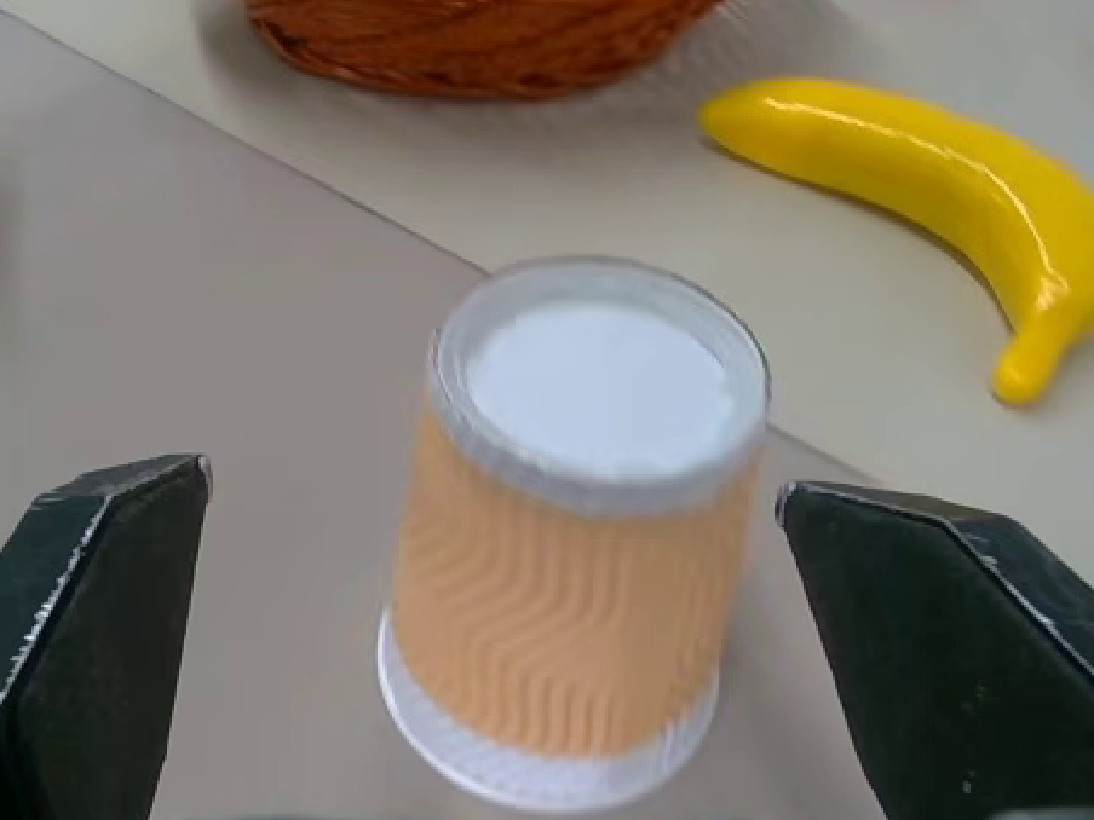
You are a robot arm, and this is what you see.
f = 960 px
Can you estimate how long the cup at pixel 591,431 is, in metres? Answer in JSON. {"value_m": 0.103}
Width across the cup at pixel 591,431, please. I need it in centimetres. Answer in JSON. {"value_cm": 5.8}
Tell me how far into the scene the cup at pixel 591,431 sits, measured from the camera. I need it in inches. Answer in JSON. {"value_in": 5.5}
